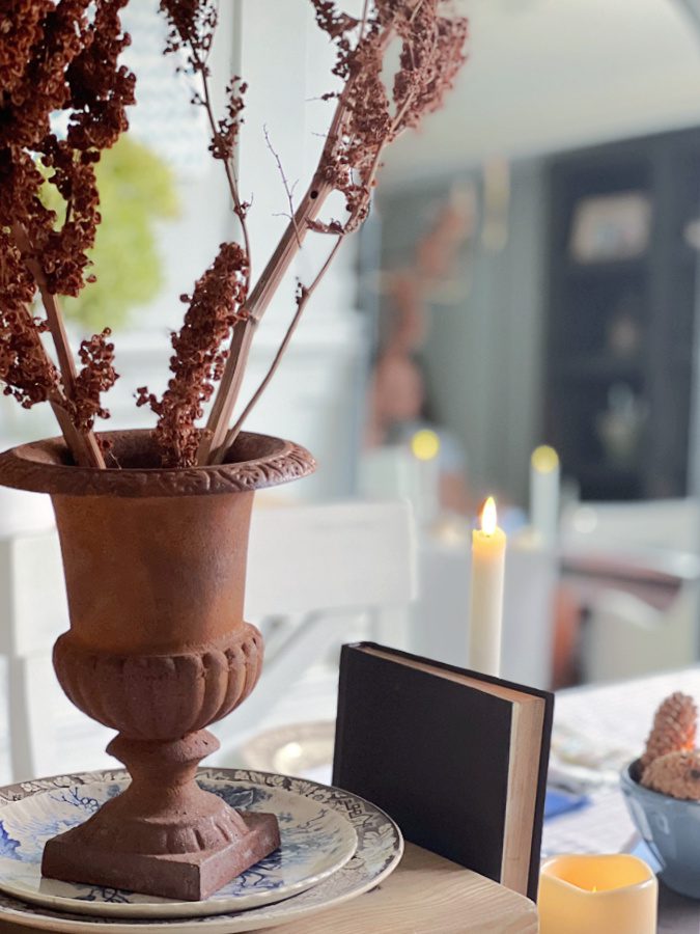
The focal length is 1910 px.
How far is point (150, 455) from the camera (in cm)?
115.0
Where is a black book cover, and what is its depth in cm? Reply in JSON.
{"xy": [432, 754], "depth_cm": 120.6}
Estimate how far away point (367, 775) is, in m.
1.251
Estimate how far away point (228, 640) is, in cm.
110.9
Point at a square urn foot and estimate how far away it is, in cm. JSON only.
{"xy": [164, 866], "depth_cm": 108.6}
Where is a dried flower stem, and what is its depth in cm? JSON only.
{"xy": [269, 289], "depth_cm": 111.6}
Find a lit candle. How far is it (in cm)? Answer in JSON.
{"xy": [487, 594], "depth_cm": 129.9}
